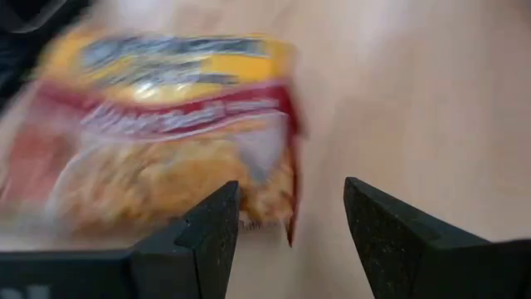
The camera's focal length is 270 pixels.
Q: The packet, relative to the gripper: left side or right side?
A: left
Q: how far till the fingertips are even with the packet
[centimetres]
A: 2 centimeters
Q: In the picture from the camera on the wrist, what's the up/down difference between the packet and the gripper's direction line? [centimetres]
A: up 3 centimeters
